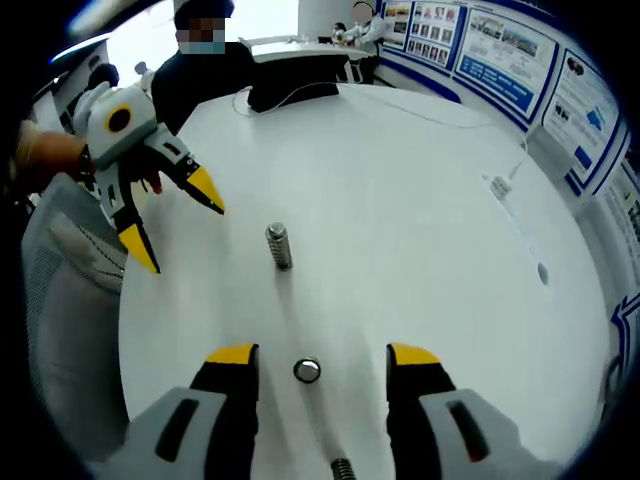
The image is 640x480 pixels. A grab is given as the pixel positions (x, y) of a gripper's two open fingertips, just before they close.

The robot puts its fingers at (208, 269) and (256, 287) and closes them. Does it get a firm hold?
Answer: No

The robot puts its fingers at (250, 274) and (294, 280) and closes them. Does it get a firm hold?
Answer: No

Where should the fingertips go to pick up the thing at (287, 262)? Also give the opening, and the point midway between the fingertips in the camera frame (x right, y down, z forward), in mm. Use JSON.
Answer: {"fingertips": [[249, 253], [312, 247]], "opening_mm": 52, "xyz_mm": [-35, 3, 169]}

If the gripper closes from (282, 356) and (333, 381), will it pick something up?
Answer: Yes

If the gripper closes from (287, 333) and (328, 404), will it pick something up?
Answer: Yes

